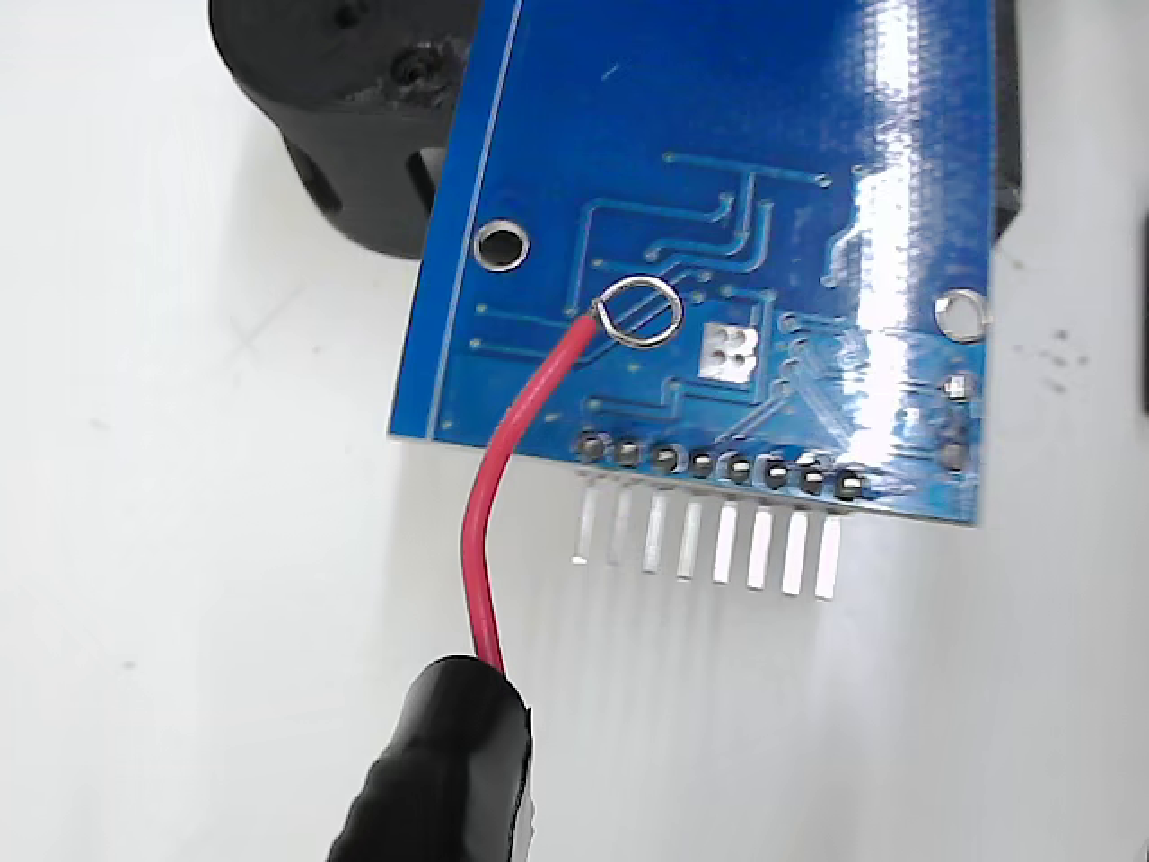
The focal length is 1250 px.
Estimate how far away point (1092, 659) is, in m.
0.252
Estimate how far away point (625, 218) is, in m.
0.193
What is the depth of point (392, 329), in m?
0.277
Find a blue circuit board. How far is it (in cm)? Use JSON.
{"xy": [776, 157], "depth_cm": 19.5}
